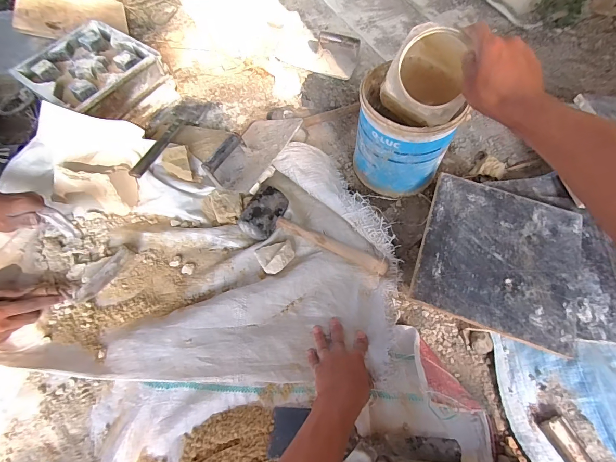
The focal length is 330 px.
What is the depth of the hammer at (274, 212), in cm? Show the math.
Edges: (257, 192), (383, 275)
True span parallel to the image plane ≈ 28.7 cm
Span in pixels = sqrt((383 - 257)^2 + (275 - 192)^2) = 151 px
Distance = focal length * true span / span in pixels = 330 * 28.7 / 151 = 62.7 cm
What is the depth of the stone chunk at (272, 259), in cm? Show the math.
Edges: (259, 264), (294, 250)
True span parallel to the image plane ≈ 7.0 cm
Span in pixels = sqrt((294 - 259)^2 + (264 - 250)^2) = 38 px
Distance = focal length * true span / span in pixels = 330 * 7.0 / 38 = 60.8 cm
